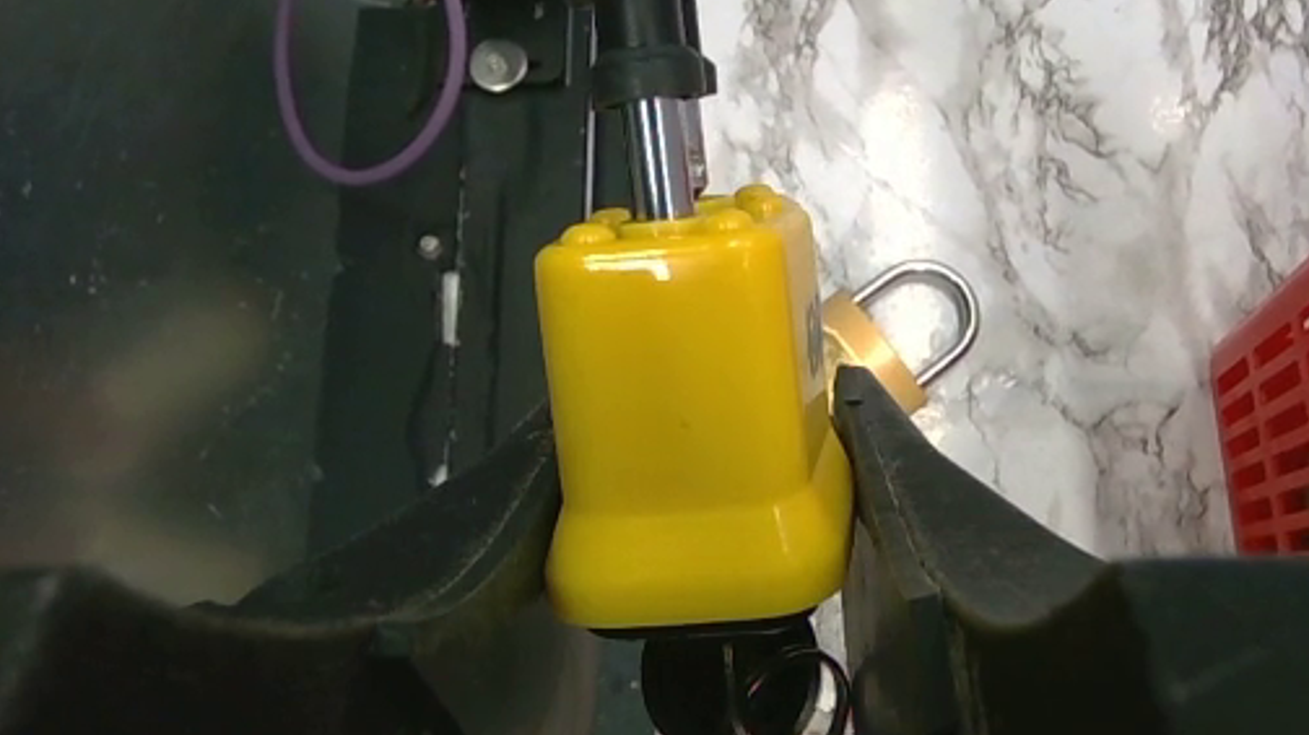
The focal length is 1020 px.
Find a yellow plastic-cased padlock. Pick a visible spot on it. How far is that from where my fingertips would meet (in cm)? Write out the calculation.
Where the fingertips would meet: at (726, 384), depth: about 14.9 cm
Yellow plastic-cased padlock: at (705, 479), depth: about 8.8 cm
Ahead = object depth - fingertip depth = 8.8 - 14.9 = -6.1 cm
Right of the fingertips: about 0.1 cm
Down from the fingertips: about 0.0 cm
Total distance = sqrt(ahead^2 + right^2 + down^2) = sqrt((-6.1)^2 + 0.1^2 + 0.0^2) = 6.1 cm
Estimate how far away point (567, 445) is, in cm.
9.0
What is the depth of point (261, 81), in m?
0.534
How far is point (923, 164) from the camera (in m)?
0.518
